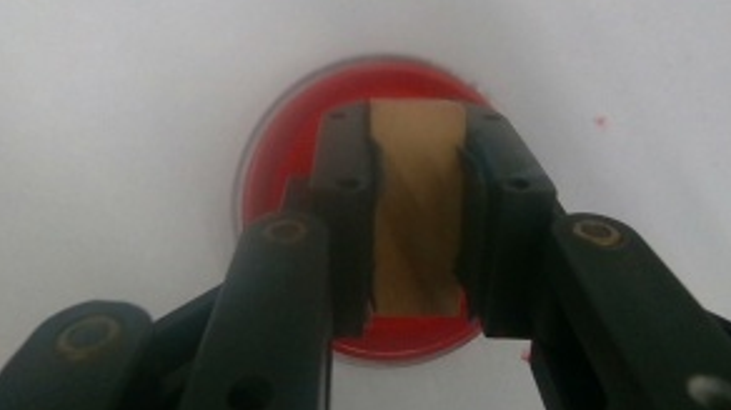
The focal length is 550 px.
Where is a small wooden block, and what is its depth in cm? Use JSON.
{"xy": [416, 208], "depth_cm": 9.4}
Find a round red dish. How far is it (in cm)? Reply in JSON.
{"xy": [276, 161], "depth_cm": 13.8}
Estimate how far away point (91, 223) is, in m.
0.14
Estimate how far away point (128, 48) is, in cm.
14.6
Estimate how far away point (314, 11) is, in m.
0.15
